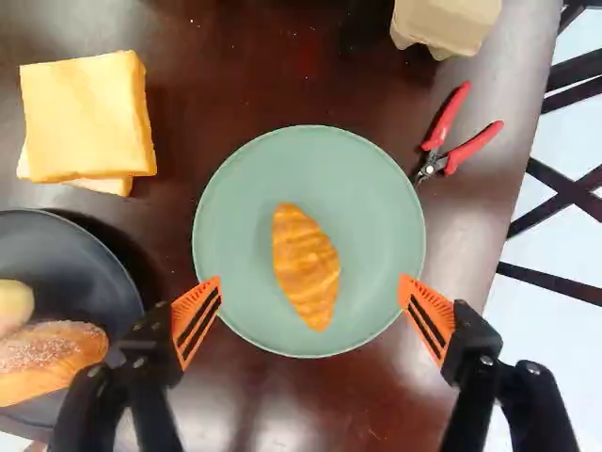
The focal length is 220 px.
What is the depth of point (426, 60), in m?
0.255
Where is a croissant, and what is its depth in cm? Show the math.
Position in the image: (304, 254)
Edges: (302, 211), (311, 328)
Apparent size = √((311 − 302)² + (328 − 211)²) = 117 px
True size ≈ 12.7 cm
Distance = focal length × true size ÷ apparent size = 220 × 12.7 ÷ 117 = 23.9 cm
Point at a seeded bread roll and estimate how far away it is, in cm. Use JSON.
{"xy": [78, 348], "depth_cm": 21.4}
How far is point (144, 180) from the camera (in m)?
0.249
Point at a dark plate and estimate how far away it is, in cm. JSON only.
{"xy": [78, 280], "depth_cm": 25.0}
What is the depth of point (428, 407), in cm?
30.0
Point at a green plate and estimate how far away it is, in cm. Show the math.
Position in the image: (323, 169)
Edges: (254, 343), (361, 137)
Apparent size = √((361 − 254)² + (343 − 137)²) = 232 px
True size ≈ 26.0 cm
Distance = focal length × true size ÷ apparent size = 220 × 26.0 ÷ 232 = 24.7 cm
